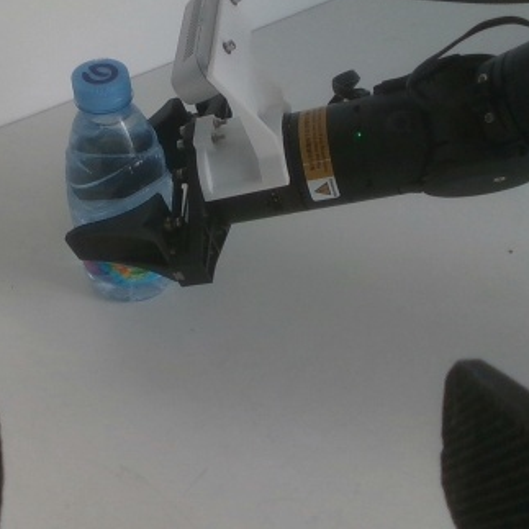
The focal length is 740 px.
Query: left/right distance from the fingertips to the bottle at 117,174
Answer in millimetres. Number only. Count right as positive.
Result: -51
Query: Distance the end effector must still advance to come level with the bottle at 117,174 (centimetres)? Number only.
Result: 29.3
